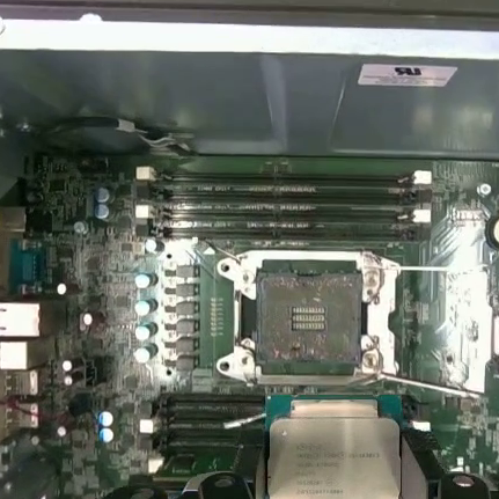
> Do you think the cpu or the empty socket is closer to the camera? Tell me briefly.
the cpu
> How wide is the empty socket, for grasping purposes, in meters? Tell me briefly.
It measures about 0.058 m.
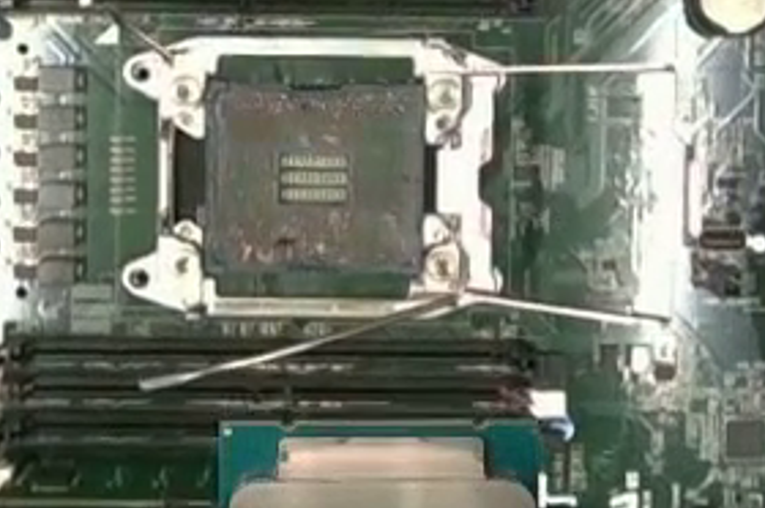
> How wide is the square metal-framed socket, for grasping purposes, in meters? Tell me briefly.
It measures about 0.086 m.
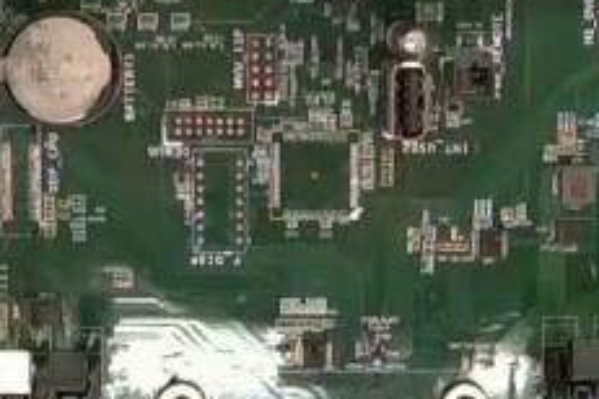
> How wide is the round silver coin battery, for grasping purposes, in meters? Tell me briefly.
It measures about 0.022 m.
